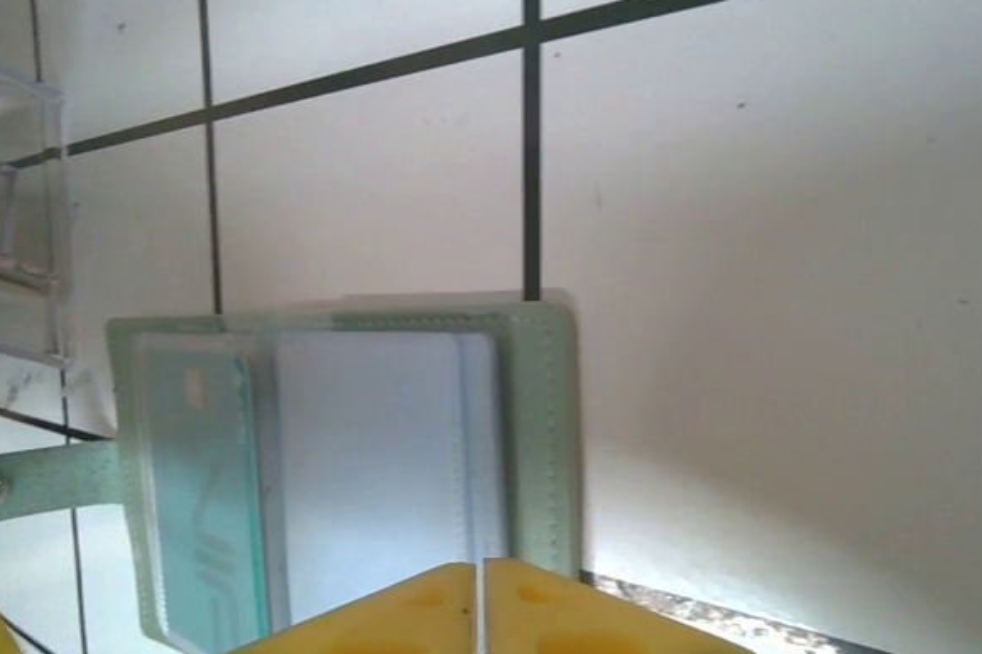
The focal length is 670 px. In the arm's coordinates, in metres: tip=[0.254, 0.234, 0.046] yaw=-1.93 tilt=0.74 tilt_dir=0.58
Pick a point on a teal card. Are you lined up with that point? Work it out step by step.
Teal card: at (201, 485)
Going straight down, the gripper lands at: (594, 526)
Offset right in the image: about -0.116 m
Offset up in the image: about -0.007 m (as if seen from straight overhead; perspective puts the point's pixel above the landing spot)
Image right, in the arm's axes = (cos(yaw), sin(yaw)) = (cos(-1.93), sin(-1.93)) = (-0.352, -0.936)
Image up, in the arm's axes = (-sin(yaw), cos(yaw)) = (0.936, -0.352)
Move = offset right * image right + offset up * image up = -0.116 * (-0.352, -0.936) + (-0.007) * (0.936, -0.352) = (0.034, 0.111) m
Target = tip + move = (0.254, 0.234) + (0.034, 0.111) = (0.288, 0.345) m
Distance to move = sqrt(0.034^2 + 0.111^2) = 0.116 m
Lined up (within 0.02 m)? 0.116 >= 0.02, so no
